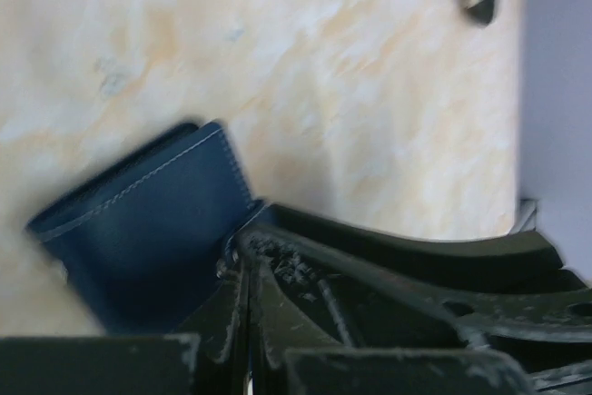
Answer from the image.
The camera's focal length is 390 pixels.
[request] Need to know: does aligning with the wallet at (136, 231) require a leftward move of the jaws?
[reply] yes
